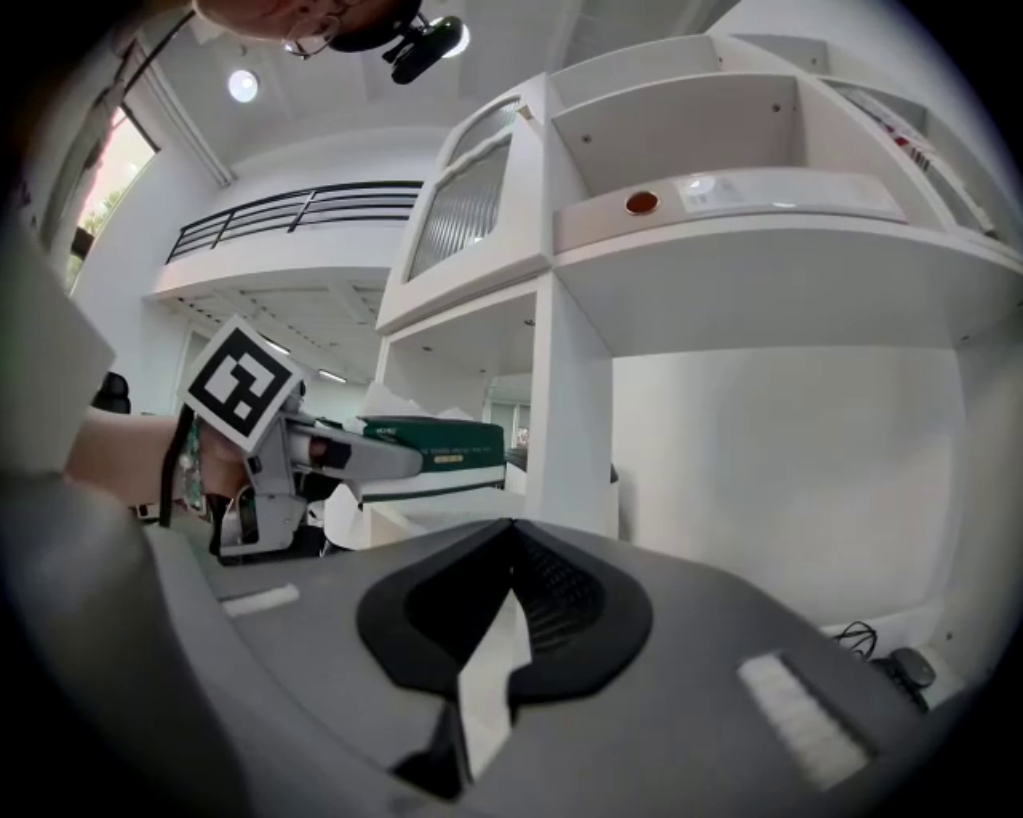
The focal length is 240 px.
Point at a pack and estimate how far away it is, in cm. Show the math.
Location: (427, 444)
Endpoints: (427, 417), (427, 496)
Apparent size = 496 - 417 = 79 px
True size ≈ 7.2 cm
Depth = focal length × true size / apparent size = 240 × 7.2 / 79 = 21.9 cm
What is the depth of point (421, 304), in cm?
27.2
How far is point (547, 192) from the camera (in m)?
0.19
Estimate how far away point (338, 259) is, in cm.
162.3
